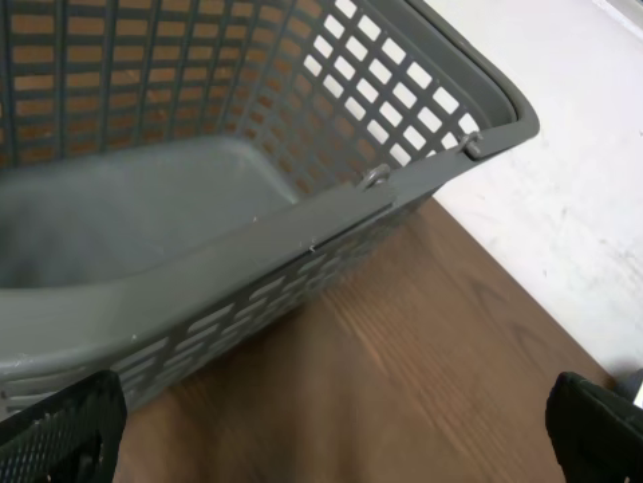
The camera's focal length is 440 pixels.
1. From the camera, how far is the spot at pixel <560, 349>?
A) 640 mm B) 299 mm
A) 640 mm
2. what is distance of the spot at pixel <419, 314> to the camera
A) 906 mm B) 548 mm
B) 548 mm
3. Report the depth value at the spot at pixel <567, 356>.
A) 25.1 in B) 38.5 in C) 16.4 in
A) 25.1 in
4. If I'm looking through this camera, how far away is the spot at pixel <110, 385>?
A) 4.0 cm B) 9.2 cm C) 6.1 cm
B) 9.2 cm
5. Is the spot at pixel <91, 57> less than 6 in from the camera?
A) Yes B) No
B) No
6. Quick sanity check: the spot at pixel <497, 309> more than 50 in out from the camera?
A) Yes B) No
B) No
